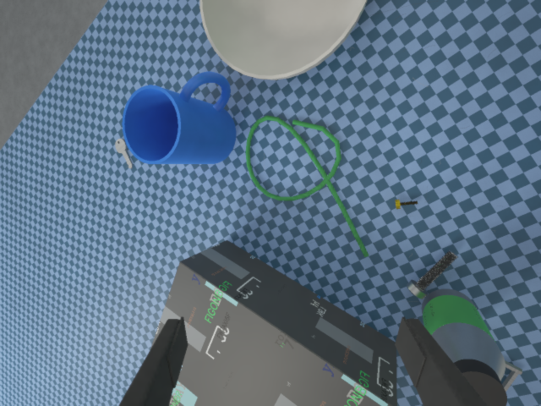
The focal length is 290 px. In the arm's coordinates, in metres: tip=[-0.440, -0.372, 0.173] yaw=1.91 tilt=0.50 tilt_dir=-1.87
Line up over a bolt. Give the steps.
Bolt: pixel (400, 204)
Where the gripper would land: (356, 226)
Error right in the picture ≈ 0.041 m
Error up in the picture ≈ 0.028 m
Picture right, in the arm's axes = (cos(yaw), sin(yaw)) = (cos(1.91), sin(1.91)) = (-0.333, 0.943)
Picture up, in the arm's axes = (-sin(yaw), cos(yaw)) = (-0.943, -0.333)
Move = error right × picture right + error up × picture up = 0.041 × (-0.333, 0.943) + 0.028 × (-0.943, -0.333) = (-0.040, 0.029) m
Target = tip + move = (-0.440, -0.372) + (-0.040, 0.029) = (-0.480, -0.343) m
Length of the move = √((-0.040)² + 0.029²) = 0.049 m
Already lined up (within 0.02 m)? 0.049 ≥ 0.02, so no
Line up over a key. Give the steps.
Key: pixel (122, 150)
Where the gripper would land: (356, 226)
Error right in the picture ≈ -0.336 m
Error up in the picture ≈ 0.085 m
Picture right, in the arm's axes = (cos(yaw), sin(yaw)) = (cos(1.91), sin(1.91)) = (-0.333, 0.943)
Picture up, in the arm's axes = (-sin(yaw), cos(yaw)) = (-0.943, -0.333)
Move = error right × picture right + error up × picture up = -0.336 × (-0.333, 0.943) + 0.085 × (-0.943, -0.333) = (0.032, -0.345) m
Target = tip + move = (-0.440, -0.372) + (0.032, -0.345) = (-0.408, -0.717) m
Length of the move = √(0.032² + (-0.345)²) = 0.346 m
Already lined up (within 0.02 m)? 0.346 ≥ 0.02, so no
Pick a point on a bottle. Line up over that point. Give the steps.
Bottle: pixel (467, 342)
Where the gripper would land: (356, 226)
Error right in the picture ≈ 0.089 m
Error up in the picture ≈ -0.058 m
Picture right, in the arm's axes = (cos(yaw), sin(yaw)) = (cos(1.91), sin(1.91)) = (-0.333, 0.943)
Picture up, in the arm's axes = (-sin(yaw), cos(yaw)) = (-0.943, -0.333)
Move = error right × picture right + error up × picture up = 0.089 × (-0.333, 0.943) + (-0.058) × (-0.943, -0.333) = (0.025, 0.103) m
Target = tip + move = (-0.440, -0.372) + (0.025, 0.103) = (-0.415, -0.269) m
Length of the move = √(0.025² + 0.103²) = 0.106 m
Already lined up (within 0.02 m)? 0.106 ≥ 0.02, so no
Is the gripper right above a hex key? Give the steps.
Hex key: pixel (511, 375)
Where the gripper would land: (356, 226)
Error right in the picture ≈ 0.146 m
Error up in the picture ≈ -0.126 m
Picture right, in the arm's axes = (cos(yaw), sin(yaw)) = (cos(1.91), sin(1.91)) = (-0.333, 0.943)
Picture up, in the arm's axes = (-sin(yaw), cos(yaw)) = (-0.943, -0.333)
Move = error right × picture right + error up × picture up = 0.146 × (-0.333, 0.943) + (-0.126) × (-0.943, -0.333) = (0.070, 0.180) m
Target = tip + move = (-0.440, -0.372) + (0.070, 0.180) = (-0.370, -0.192) m
Length of the move = √(0.070² + 0.180²) = 0.193 m
Lined up (within 0.02 m)? 0.193 ≥ 0.02, so no
